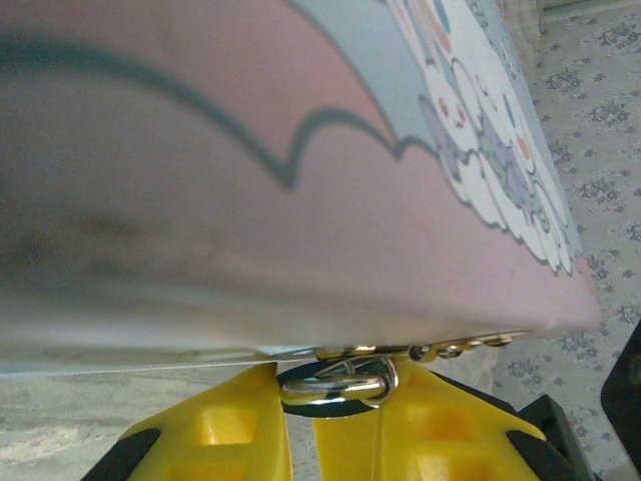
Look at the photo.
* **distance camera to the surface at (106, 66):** 3.7 cm
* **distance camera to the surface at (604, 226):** 57.1 cm
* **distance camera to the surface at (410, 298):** 6.2 cm
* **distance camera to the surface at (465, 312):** 7.4 cm
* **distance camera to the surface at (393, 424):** 6.9 cm
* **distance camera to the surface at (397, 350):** 8.4 cm
